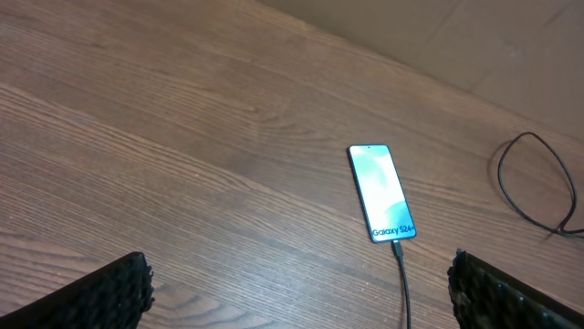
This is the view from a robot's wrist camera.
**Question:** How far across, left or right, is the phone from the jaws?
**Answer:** Right by 0.141 m

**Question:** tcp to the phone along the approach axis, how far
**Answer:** ~0.303 m

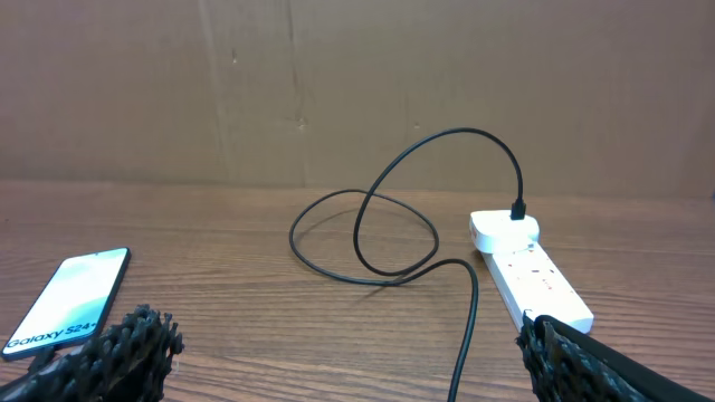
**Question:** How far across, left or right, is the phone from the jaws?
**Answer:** Left by 0.287 m

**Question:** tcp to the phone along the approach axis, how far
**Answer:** ~0.201 m

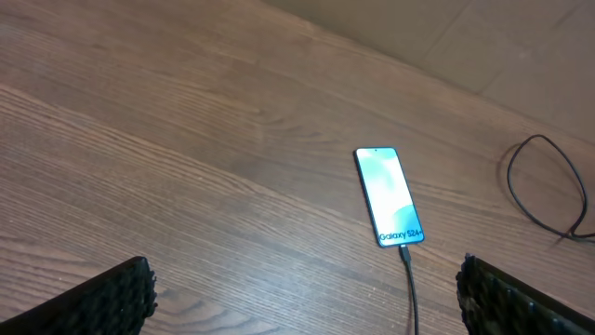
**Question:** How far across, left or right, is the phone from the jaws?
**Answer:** Right by 0.141 m

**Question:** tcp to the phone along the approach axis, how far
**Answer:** ~0.303 m

